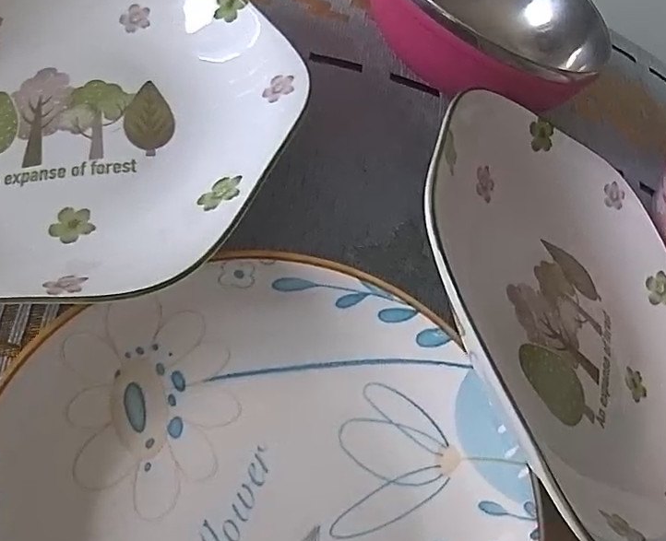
- What depth does the camera see the spot at (428,398) at? Report lengths in centimeters. Use a full sentence.
- The spot at (428,398) has a depth from the camera of 22.1 centimetres.
- What's the additional depth of the spot at (407,235) compared with the spot at (618,467)? Report lengths in centimeters. Use a full sentence.
- The depth of the spot at (407,235) exceeds that of the spot at (618,467) by 4.9 centimetres.
- depth of the round plate near (248,538)
Report lengths in centimeters. Use a full sentence.
- The distance from the camera to the round plate near (248,538) comes out to 19.0 centimetres.
- How far away does the spot at (383,93) sit from the point where this was shot? Report lengths in centimeters. Use a full sentence.
- The distance from the camera to the spot at (383,93) comes out to 30.0 centimetres.
- hey which is further back, the spot at (6,447) or the spot at (519,106)
Use a full sentence.
- Of the spot at (6,447) and the spot at (519,106), the one farther from the camera is the spot at (519,106).
- What's the distance from my viewpoint to the spot at (44,493)? Report lengths in centimeters. Use a full sentence.
- Looking through the camera, the spot at (44,493) is about 17.1 centimetres away.
